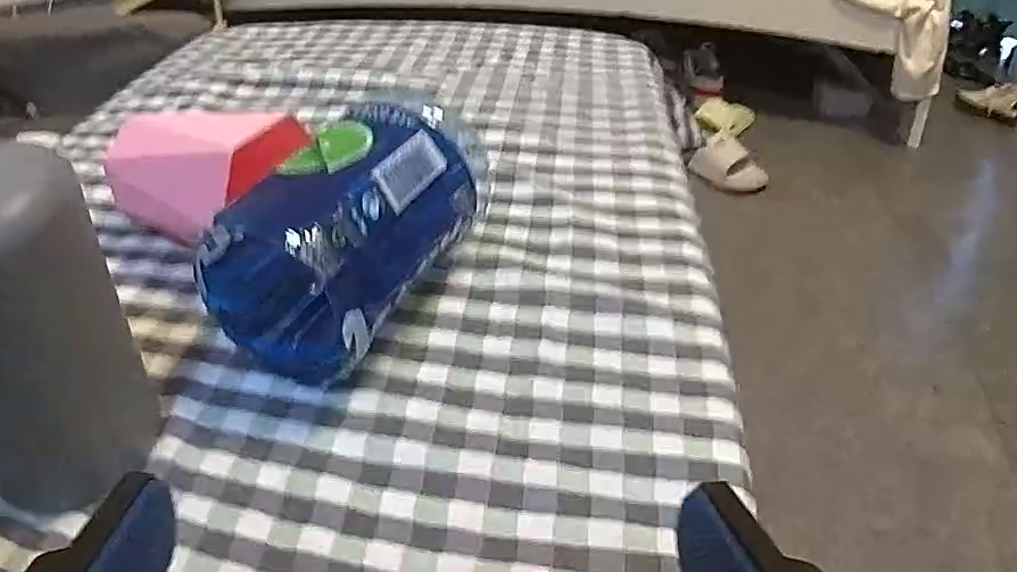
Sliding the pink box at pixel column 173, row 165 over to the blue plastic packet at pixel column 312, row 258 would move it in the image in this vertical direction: down.
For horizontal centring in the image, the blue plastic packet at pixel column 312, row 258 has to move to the right.
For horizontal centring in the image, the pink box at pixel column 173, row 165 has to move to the right.
